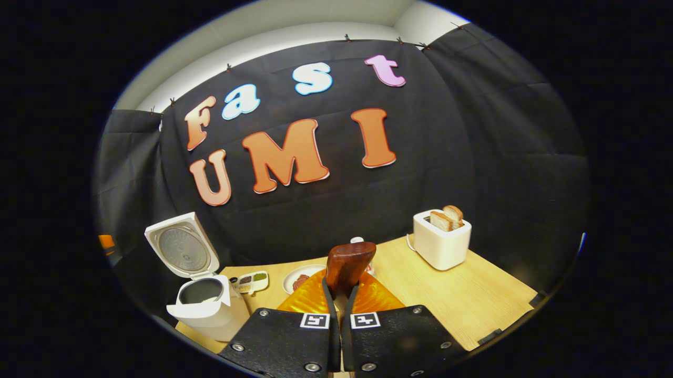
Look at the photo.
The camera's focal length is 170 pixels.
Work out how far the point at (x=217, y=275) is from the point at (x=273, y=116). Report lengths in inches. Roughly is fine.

Roughly 30 in

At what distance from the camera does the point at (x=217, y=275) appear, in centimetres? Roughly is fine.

Roughly 39 cm

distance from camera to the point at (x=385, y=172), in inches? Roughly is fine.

Roughly 29 in

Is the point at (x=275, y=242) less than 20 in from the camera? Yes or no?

No

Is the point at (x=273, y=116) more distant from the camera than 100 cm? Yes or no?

No

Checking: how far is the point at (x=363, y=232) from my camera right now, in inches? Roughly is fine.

Roughly 31 in

